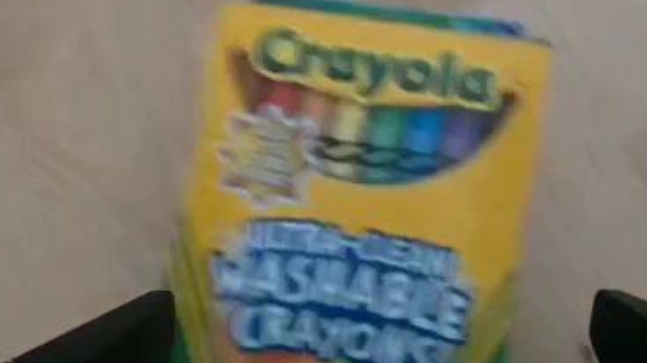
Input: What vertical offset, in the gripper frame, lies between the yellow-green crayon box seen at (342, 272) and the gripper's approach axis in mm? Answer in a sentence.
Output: You need 4 mm up.
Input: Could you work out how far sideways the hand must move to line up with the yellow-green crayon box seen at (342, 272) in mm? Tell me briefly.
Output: About 7 mm to the left, I think.
